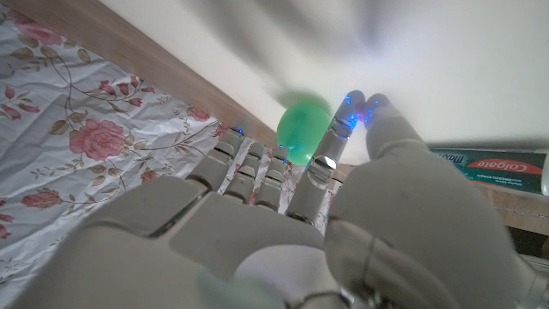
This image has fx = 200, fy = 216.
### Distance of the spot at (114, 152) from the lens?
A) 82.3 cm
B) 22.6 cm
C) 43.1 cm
C) 43.1 cm

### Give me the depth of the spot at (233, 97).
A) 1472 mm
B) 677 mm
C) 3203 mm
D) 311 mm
D) 311 mm

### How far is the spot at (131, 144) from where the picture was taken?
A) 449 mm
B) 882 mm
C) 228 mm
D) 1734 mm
A) 449 mm

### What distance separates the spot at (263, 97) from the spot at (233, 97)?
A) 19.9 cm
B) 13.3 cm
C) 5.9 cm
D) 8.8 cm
C) 5.9 cm

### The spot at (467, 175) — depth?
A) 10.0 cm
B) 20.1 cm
B) 20.1 cm

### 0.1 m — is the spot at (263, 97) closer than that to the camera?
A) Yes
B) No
B) No

